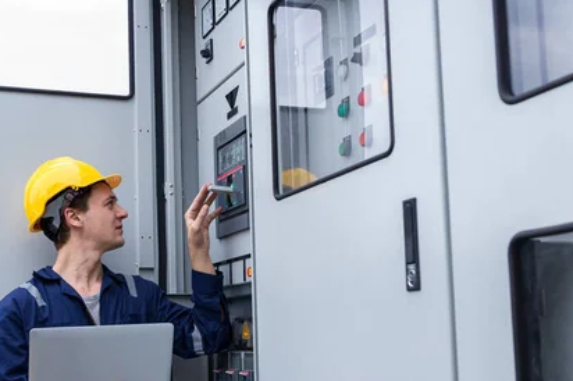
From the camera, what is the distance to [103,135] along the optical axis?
10.5ft

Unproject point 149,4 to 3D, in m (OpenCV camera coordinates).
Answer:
(-0.50, -0.68, 3.31)

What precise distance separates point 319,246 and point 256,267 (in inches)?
14.4

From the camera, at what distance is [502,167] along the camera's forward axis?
1.35m

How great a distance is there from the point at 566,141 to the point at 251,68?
1197 mm

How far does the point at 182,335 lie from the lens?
285 centimetres

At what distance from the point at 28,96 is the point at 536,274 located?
2229 mm

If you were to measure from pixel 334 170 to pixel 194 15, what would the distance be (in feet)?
5.17

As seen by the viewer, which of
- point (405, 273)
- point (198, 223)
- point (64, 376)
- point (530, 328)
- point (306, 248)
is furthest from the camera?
point (198, 223)

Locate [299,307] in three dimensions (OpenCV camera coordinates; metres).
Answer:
(0.03, 0.26, 2.01)

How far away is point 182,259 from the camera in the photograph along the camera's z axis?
10.5 feet

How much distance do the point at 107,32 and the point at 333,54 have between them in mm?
1487

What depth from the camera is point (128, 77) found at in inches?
129

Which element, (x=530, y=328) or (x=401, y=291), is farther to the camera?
(x=401, y=291)

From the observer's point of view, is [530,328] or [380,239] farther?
[380,239]

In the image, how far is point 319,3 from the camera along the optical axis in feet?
6.70

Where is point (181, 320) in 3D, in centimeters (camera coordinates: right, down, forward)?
(-34, 42, 290)

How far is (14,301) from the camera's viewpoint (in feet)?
9.12

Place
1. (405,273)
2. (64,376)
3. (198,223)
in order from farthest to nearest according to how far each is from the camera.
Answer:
(198,223) → (64,376) → (405,273)

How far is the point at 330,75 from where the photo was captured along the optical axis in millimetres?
2030

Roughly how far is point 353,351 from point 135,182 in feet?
5.33

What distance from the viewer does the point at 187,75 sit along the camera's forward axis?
10.8 feet

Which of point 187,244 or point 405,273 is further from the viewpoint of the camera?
point 187,244
